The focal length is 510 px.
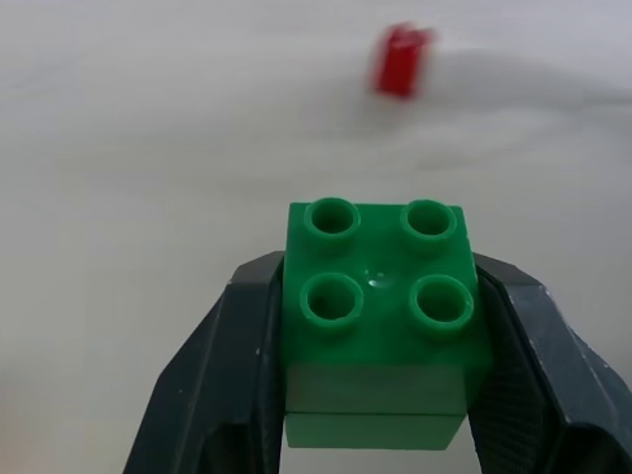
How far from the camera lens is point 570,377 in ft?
0.20

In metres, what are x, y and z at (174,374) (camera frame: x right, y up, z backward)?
(-0.018, -0.018, -0.066)

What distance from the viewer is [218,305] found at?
7.5cm

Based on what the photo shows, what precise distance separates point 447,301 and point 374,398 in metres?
0.02

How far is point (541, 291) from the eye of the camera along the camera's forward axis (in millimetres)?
75

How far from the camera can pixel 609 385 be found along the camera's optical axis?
0.06 metres

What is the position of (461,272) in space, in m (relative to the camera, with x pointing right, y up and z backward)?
(0.023, -0.006, -0.082)

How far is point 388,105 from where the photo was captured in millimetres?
336

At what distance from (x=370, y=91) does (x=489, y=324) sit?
0.29 m

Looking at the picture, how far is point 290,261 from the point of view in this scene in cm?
8.4

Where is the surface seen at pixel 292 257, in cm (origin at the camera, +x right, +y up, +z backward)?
(-0.4, -0.3, -8.4)

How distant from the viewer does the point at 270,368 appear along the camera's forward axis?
0.07m

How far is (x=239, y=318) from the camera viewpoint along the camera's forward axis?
0.07 meters

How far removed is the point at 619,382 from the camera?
61 millimetres

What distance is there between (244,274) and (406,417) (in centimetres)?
3.6
